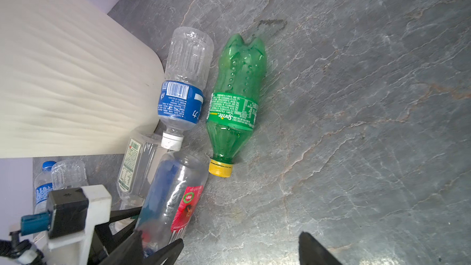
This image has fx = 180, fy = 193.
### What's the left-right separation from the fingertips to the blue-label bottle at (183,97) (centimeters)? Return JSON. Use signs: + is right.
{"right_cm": -4.8}

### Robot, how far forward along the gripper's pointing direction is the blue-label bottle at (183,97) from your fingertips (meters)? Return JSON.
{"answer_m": 0.182}

